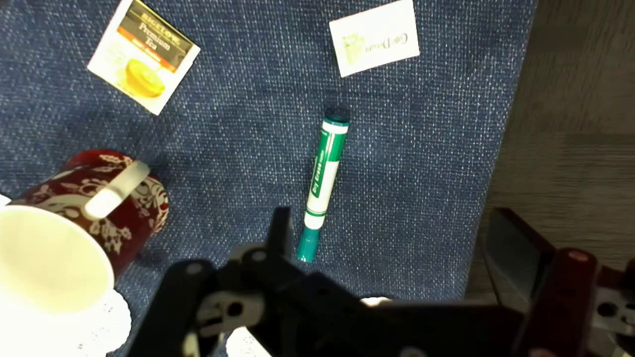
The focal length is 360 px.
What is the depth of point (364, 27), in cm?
25.2
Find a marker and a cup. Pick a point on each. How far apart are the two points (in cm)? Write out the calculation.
Marker: pixel (334, 130), depth ≈ 26.9 cm
Cup: pixel (78, 226), depth ≈ 21.9 cm
Difference in the image plane ≈ 16.9 cm
Depth difference = 26.9 − 21.9 = 5.0 cm
Straight-line distance = √(difference in the image plane² + depth difference²) = √(16.9² + 5.0²) = 17.6 cm
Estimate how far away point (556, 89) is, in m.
1.01
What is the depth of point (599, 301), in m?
0.11
